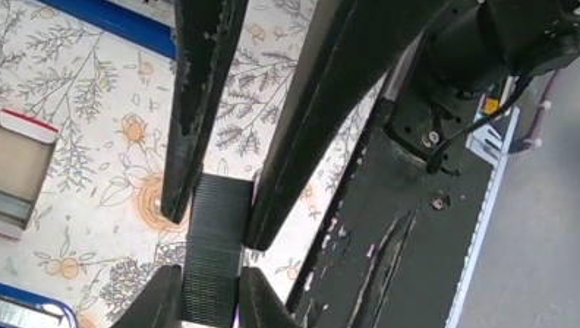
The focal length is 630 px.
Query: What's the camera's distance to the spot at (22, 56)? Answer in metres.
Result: The depth is 0.401 metres.
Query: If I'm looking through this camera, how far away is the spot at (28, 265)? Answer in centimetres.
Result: It's about 36.3 centimetres away.
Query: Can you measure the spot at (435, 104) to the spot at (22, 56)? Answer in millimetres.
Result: It comes to 328 millimetres.
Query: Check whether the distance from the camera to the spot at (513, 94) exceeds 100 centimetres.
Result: No.
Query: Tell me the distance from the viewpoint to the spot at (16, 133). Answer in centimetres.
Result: 38.2 centimetres, roughly.
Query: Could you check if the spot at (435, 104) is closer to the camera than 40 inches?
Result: Yes.
